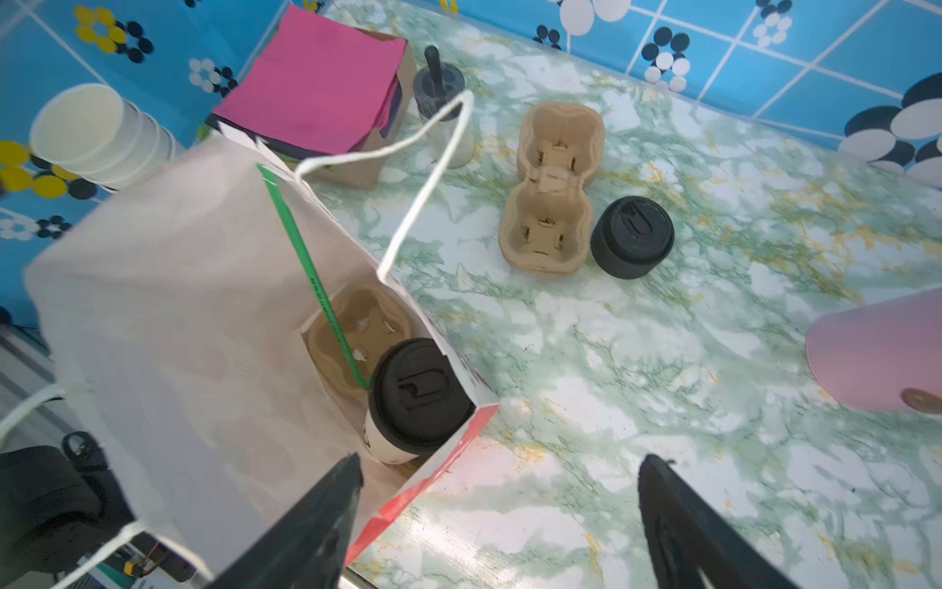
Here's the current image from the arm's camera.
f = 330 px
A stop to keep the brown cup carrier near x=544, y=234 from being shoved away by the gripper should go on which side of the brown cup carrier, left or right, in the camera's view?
Right.
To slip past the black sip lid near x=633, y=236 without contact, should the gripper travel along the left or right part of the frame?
Left.
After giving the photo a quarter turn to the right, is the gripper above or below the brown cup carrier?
Above.
